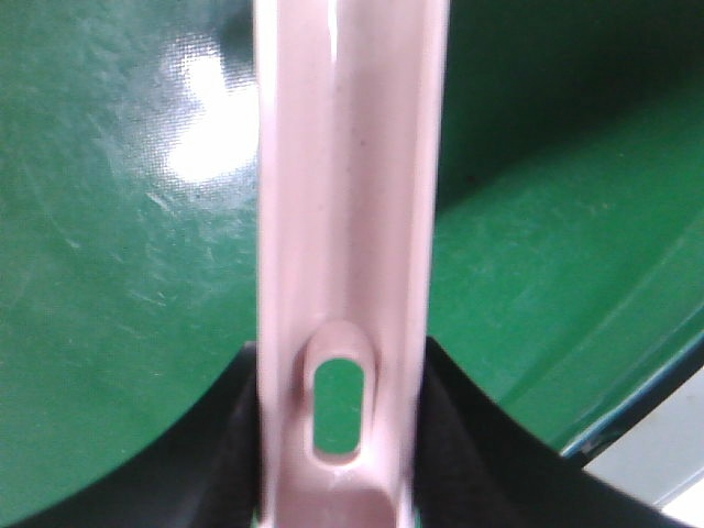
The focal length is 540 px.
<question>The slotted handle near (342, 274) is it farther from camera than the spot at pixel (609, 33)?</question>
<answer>No</answer>
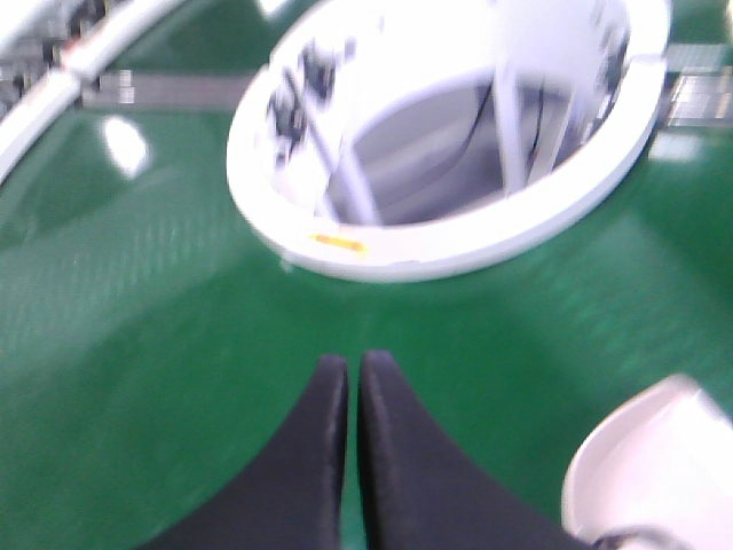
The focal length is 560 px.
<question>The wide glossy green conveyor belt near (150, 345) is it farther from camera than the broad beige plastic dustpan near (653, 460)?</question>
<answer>Yes</answer>
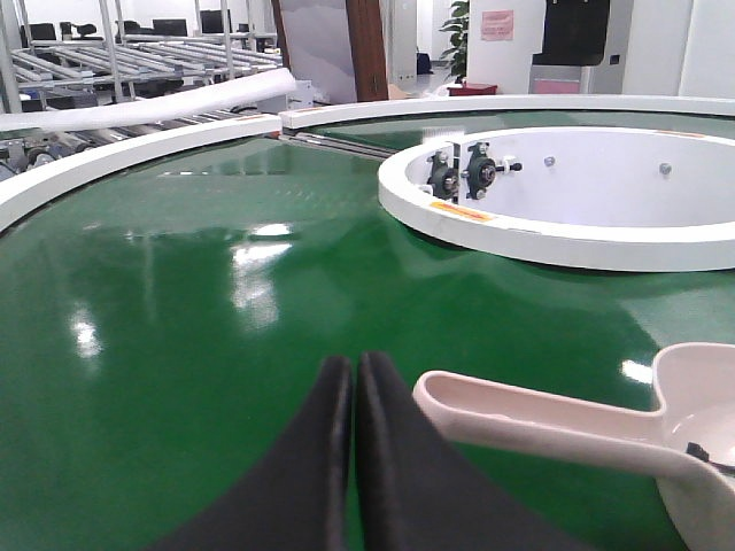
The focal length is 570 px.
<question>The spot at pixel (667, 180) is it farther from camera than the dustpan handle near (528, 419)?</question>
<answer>Yes</answer>
